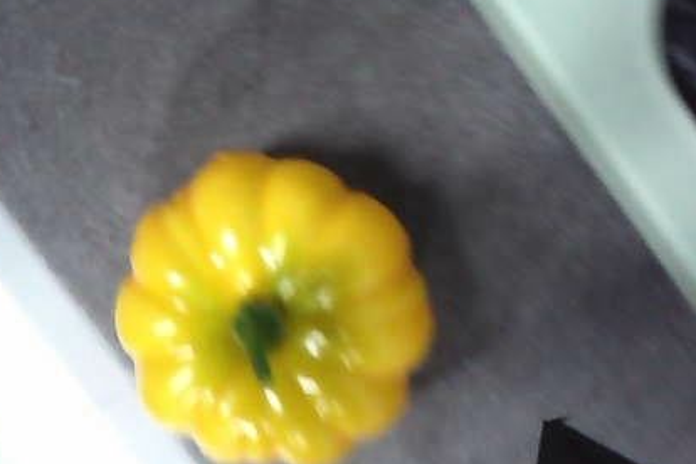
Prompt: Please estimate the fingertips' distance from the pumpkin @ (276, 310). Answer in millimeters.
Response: ~58mm

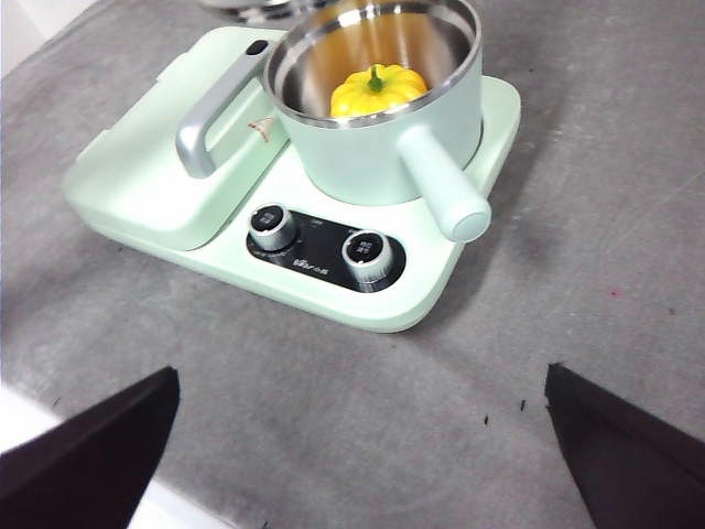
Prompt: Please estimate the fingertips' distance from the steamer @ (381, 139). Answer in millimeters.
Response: ~234mm

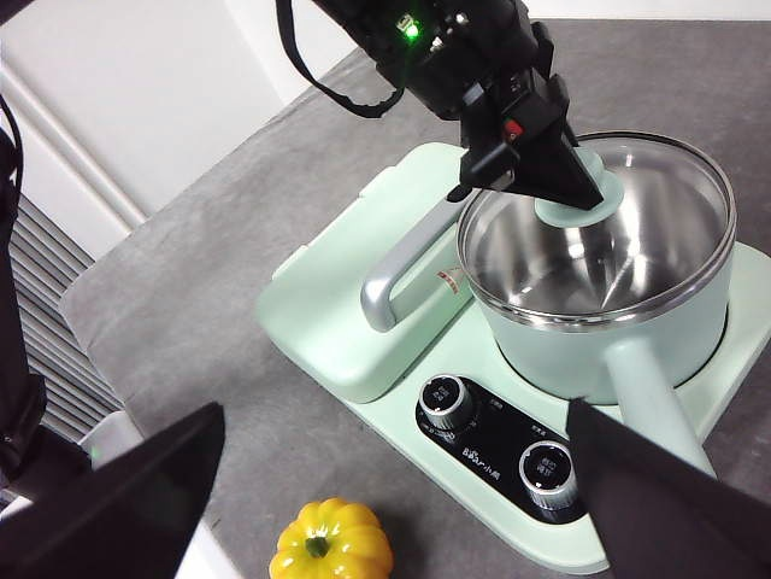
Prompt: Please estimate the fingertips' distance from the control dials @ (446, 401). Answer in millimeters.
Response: ~248mm

